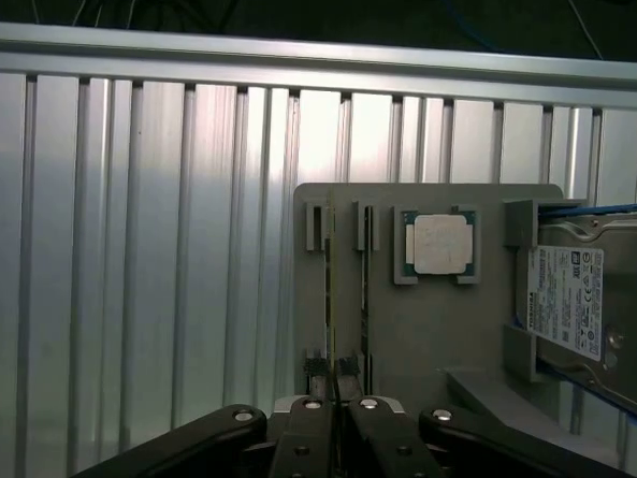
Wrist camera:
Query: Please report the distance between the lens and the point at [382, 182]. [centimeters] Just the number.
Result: 32.8
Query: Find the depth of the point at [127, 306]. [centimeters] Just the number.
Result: 32.0
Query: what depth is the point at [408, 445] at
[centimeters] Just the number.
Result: 8.7
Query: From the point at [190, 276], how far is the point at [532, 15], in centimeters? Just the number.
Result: 130.3
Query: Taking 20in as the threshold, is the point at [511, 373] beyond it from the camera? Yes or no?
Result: No.
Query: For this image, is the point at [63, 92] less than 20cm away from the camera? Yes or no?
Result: No.
